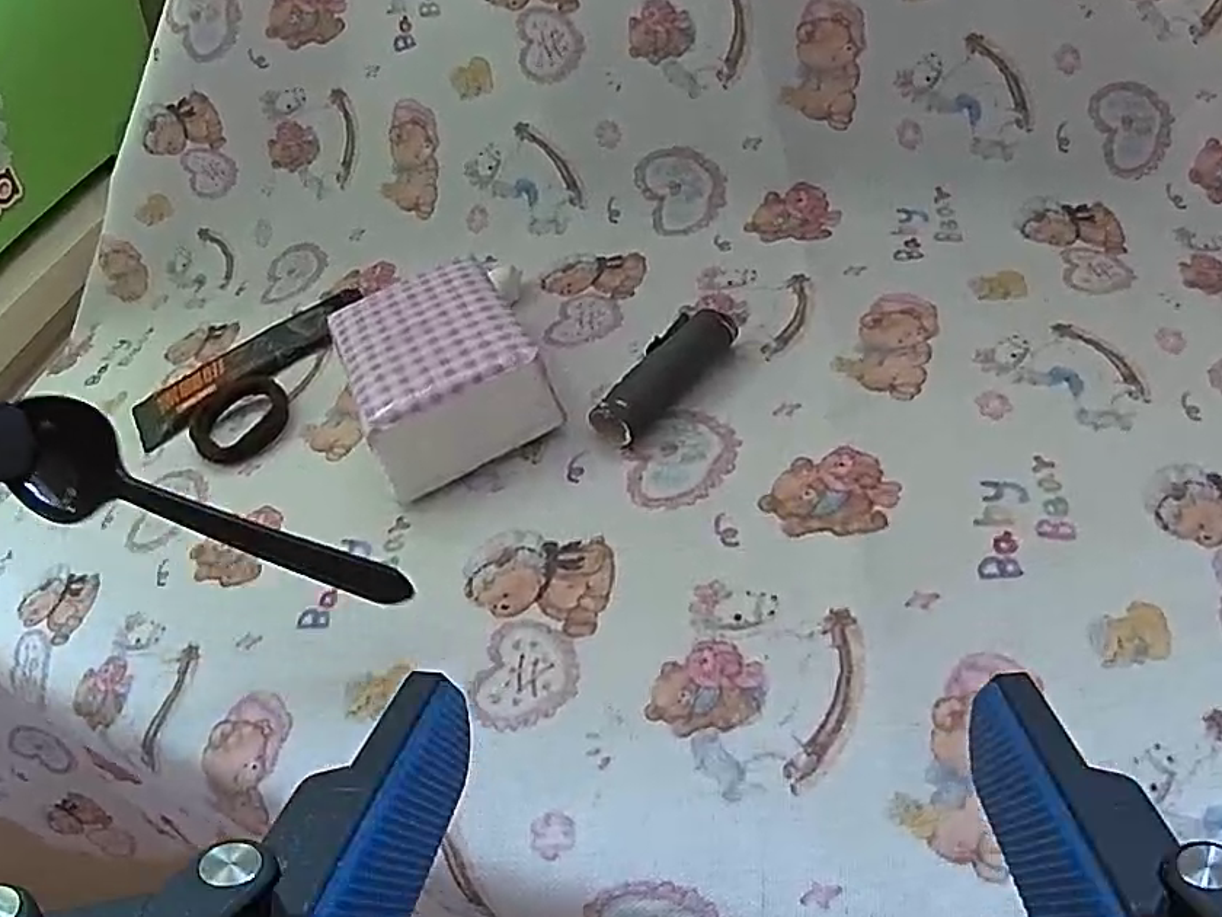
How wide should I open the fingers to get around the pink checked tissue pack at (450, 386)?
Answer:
49 millimeters.
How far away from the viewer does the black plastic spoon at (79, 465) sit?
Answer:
173 millimeters.
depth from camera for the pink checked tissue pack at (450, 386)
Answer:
221 millimeters.
